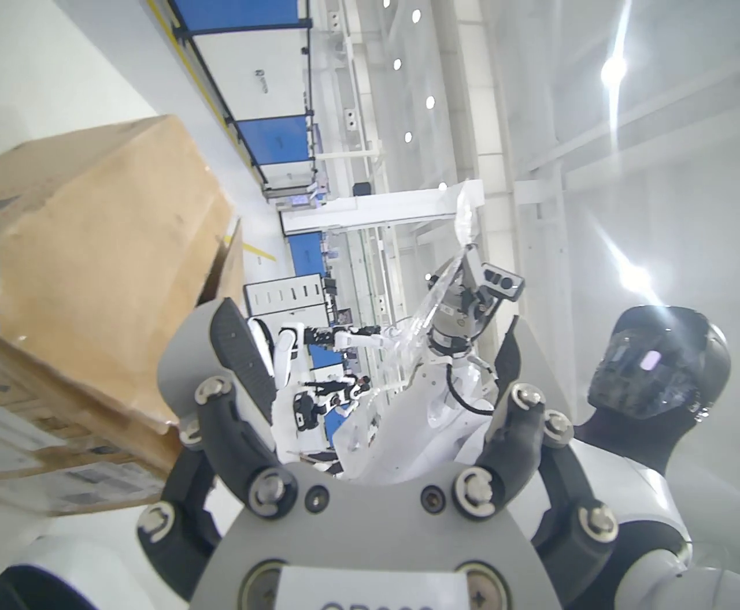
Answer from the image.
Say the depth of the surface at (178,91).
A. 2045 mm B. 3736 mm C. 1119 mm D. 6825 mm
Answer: A. 2045 mm
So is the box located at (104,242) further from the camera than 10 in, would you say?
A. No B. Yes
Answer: A. No
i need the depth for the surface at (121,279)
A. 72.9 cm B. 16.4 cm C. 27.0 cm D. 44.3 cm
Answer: B. 16.4 cm
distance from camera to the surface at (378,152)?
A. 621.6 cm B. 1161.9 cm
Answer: A. 621.6 cm
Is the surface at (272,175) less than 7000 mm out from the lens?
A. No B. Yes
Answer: B. Yes
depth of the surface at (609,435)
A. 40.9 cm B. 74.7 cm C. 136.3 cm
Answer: A. 40.9 cm
